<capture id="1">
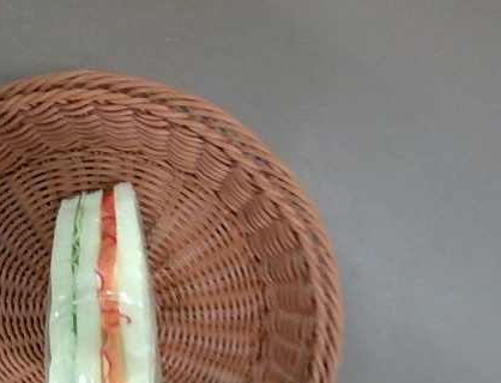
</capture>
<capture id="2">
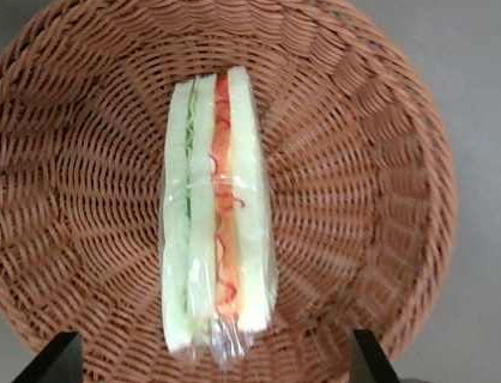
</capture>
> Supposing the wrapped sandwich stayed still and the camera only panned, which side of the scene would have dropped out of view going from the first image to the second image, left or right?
Right
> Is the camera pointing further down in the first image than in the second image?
No
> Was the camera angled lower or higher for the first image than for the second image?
Higher
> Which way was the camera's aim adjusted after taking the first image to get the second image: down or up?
Down
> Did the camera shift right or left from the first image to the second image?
Left
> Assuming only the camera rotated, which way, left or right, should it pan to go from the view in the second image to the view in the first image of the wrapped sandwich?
Right
